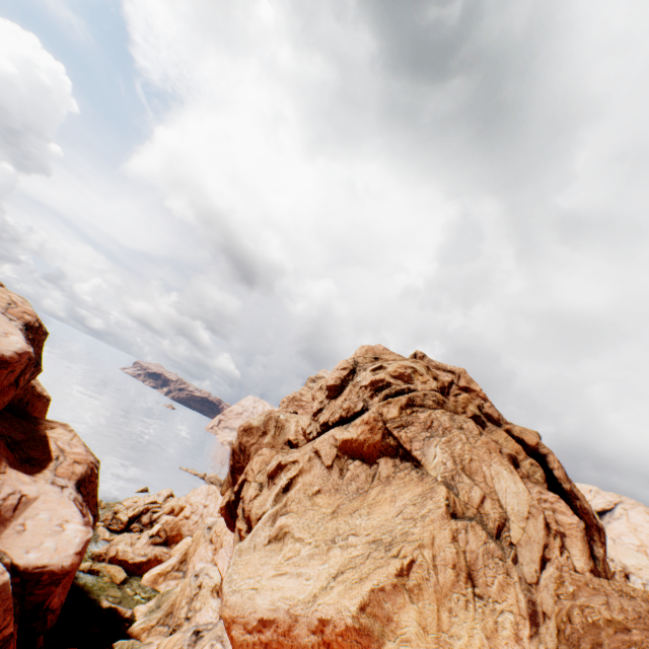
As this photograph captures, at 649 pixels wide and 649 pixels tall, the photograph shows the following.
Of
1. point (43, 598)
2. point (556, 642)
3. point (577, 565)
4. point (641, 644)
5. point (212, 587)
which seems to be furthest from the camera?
point (212, 587)

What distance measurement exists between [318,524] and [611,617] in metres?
16.9

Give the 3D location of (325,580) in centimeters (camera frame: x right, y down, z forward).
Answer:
(3, 1398, 1772)

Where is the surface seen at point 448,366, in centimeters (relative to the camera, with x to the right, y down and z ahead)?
(1341, 454, 3503)

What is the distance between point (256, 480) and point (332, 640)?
13.3 m

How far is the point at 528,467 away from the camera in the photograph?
29.8 metres

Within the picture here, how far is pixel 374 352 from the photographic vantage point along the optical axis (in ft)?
115

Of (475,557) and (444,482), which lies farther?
(444,482)

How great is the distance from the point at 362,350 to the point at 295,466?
47.7ft

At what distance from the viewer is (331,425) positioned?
28391mm

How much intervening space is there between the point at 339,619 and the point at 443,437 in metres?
14.3

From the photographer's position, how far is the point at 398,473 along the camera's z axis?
79.8ft

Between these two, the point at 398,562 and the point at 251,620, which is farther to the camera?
the point at 398,562

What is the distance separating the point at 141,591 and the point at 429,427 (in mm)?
39542

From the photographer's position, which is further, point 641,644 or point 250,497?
point 250,497

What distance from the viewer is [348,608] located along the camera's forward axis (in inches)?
626

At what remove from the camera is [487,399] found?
33.6 m

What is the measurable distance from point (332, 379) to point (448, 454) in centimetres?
1151

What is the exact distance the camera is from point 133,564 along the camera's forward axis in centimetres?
4097

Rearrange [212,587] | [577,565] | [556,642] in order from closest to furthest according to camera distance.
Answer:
[556,642] < [577,565] < [212,587]

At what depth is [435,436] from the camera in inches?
1016

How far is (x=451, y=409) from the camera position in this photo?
3103 cm

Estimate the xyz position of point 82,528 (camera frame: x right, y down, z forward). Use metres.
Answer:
(-17.05, 14.40, 22.88)
